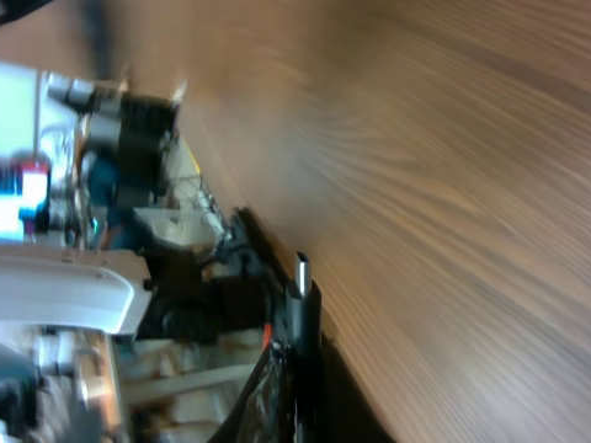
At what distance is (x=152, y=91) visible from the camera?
835mm

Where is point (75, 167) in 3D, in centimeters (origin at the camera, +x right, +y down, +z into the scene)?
(-178.2, -43.7, 331.4)

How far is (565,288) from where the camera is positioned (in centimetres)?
22.4

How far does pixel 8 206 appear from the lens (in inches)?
93.68

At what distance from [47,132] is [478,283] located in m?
3.78

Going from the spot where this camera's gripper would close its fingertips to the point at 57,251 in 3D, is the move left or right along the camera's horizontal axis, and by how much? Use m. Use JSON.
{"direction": "left", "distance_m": 0.196}

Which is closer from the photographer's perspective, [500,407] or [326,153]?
[500,407]

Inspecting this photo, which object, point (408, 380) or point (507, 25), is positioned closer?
point (507, 25)

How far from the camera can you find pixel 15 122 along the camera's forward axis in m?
3.19

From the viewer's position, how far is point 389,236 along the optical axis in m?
0.34

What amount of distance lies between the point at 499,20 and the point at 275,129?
0.980 feet

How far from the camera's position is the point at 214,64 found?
686 millimetres

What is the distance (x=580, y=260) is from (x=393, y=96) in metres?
0.19

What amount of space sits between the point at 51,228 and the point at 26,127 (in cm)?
145.8

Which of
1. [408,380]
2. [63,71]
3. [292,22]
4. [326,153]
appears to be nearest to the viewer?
[408,380]

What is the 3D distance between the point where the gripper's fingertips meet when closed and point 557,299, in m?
0.20

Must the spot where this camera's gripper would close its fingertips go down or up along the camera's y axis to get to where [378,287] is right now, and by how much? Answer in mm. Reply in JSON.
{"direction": "down", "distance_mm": 24}

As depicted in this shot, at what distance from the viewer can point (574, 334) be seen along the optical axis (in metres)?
0.22

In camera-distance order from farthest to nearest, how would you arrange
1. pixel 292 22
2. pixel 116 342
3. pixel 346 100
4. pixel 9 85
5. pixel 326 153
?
pixel 9 85 > pixel 116 342 > pixel 292 22 > pixel 326 153 > pixel 346 100

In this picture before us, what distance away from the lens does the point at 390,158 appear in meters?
0.34

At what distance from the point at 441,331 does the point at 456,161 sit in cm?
12.7

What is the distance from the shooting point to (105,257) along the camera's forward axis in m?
0.35

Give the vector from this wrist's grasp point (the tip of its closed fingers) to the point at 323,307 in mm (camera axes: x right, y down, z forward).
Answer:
(25, 55, 323)

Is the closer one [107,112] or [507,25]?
[507,25]

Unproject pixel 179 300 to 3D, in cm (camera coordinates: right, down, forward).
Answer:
(-10.4, 7.1, 36.3)

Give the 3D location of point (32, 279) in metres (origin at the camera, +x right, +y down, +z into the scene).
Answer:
(-0.193, 0.043, 0.301)

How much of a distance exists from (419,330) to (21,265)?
30.4 centimetres
